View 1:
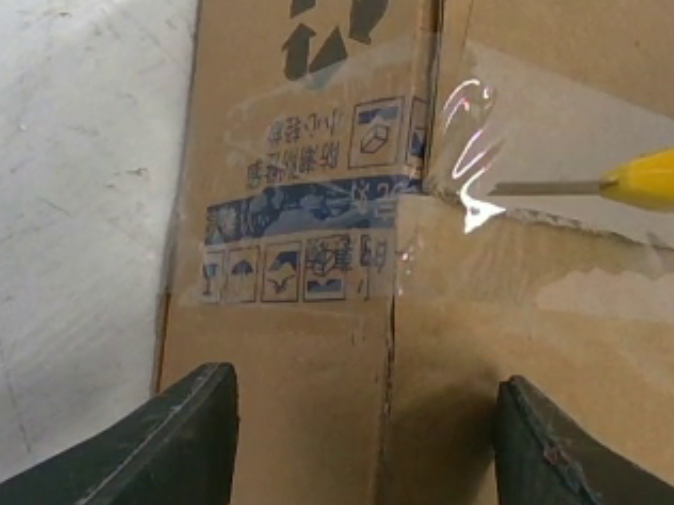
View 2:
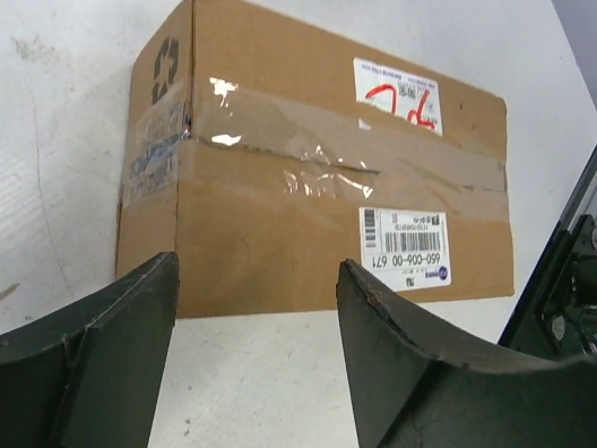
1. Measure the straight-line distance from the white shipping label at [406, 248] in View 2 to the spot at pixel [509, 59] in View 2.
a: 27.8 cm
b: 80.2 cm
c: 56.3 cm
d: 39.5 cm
d
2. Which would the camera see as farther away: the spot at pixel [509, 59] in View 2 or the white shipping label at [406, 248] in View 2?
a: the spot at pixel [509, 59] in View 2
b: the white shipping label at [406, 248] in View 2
a
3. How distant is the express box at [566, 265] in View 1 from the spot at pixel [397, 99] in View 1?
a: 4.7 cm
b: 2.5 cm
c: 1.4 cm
a
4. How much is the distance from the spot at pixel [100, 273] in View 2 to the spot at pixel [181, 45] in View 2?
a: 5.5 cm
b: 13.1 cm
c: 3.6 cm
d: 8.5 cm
b
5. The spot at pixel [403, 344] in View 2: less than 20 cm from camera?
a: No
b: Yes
b
